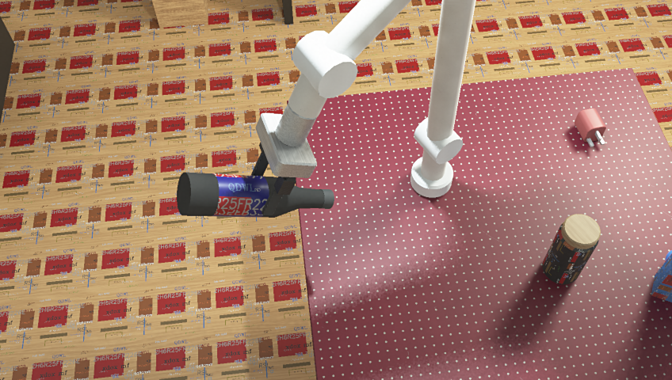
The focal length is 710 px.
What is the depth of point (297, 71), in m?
2.371
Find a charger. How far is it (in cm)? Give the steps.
Location: (590, 126)
Endpoints: (580, 134), (602, 122)
Size in pixels = √((602 − 580)² + (134 − 122)²) = 25 px
Actual size ≈ 4.5 cm
Distance from the camera = focal length × actual size ÷ size in pixels = 710 × 4.5 ÷ 25 = 127.8 cm
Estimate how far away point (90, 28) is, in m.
2.491
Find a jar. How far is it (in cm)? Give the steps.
Location: (571, 248)
Endpoints: (553, 240), (588, 258)
Size in pixels = √((588 − 553)² + (258 − 240)²) = 39 px
Actual size ≈ 5.9 cm
Distance from the camera = focal length × actual size ÷ size in pixels = 710 × 5.9 ÷ 39 = 107.4 cm
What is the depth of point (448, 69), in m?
1.037
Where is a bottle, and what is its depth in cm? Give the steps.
Location: (242, 195)
Endpoints: (176, 193), (333, 197)
Size in pixels = √((333 − 176)² + (197 − 193)²) = 157 px
Actual size ≈ 23.5 cm
Distance from the camera = focal length × actual size ÷ size in pixels = 710 × 23.5 ÷ 157 = 106.3 cm
